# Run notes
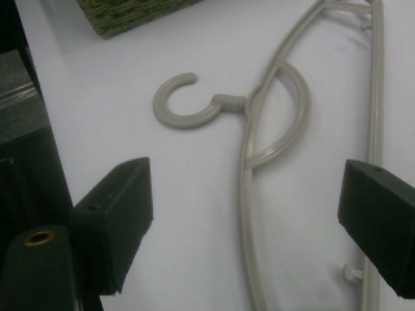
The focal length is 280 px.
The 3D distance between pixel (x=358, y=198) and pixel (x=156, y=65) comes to 24.5 cm.
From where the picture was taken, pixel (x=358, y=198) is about 9.0 cm away.
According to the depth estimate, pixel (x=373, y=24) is 27.1 cm from the camera.
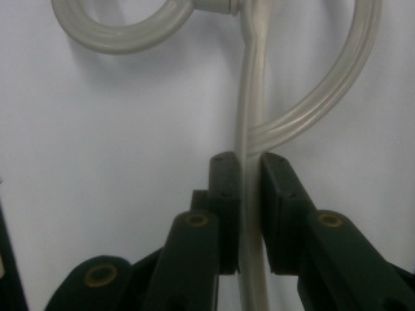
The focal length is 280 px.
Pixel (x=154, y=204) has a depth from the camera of 13.0 cm.
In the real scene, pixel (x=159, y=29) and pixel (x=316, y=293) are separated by 9.7 cm, point to point.
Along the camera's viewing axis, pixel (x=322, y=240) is 5.9 cm out.
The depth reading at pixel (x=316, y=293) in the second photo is 6.1 cm.
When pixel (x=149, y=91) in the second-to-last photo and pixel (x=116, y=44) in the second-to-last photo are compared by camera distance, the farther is pixel (x=116, y=44) in the second-to-last photo.
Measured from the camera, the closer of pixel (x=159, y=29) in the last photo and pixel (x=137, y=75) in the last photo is pixel (x=159, y=29) in the last photo.
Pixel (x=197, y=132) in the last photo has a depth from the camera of 13.2 cm.
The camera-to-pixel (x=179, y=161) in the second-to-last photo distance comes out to 22.4 cm.
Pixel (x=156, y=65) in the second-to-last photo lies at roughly 28.6 cm from the camera.
